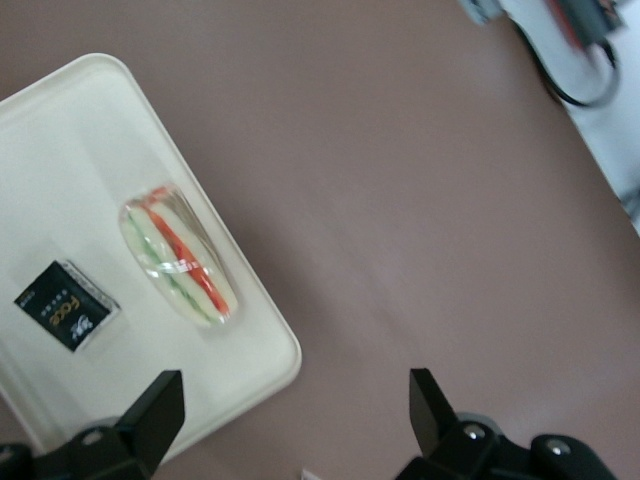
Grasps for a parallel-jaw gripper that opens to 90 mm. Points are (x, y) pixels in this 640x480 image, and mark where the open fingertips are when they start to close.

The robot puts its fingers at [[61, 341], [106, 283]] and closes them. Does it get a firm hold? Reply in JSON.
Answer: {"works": true}

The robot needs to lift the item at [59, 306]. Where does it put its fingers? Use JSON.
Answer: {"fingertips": [[50, 342], [111, 278]]}

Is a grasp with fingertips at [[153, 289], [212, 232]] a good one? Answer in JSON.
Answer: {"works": true}

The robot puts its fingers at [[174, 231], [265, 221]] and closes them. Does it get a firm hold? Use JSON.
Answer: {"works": false, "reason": "finger_hits_object"}

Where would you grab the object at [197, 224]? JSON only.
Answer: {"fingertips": [[143, 280], [218, 236]]}

